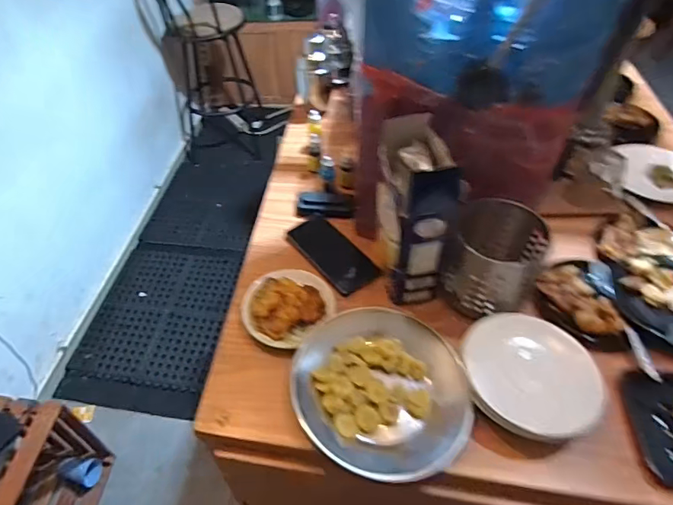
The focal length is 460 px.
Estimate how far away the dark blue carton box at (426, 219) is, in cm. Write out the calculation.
Edge pixels: (420, 114), (420, 302)
Physical size ~ 25.8 cm
Size in the image = 302 - 114 = 188 px
Depth = focal length * physical size / size in the image = 460 * 25.8 / 188 = 63.1 cm
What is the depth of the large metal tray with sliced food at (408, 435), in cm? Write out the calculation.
Edge pixels: (290, 395), (471, 395)
Physical size ~ 23.2 cm
Size in the image = 471 - 290 = 181 px
Depth = focal length * physical size / size in the image = 460 * 23.2 / 181 = 59.0 cm
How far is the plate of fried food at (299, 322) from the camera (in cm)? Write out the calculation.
Edge pixels: (241, 309), (336, 309)
Physical size ~ 14.0 cm
Size in the image = 336 - 241 = 95 px
Depth = focal length * physical size / size in the image = 460 * 14.0 / 95 = 67.8 cm
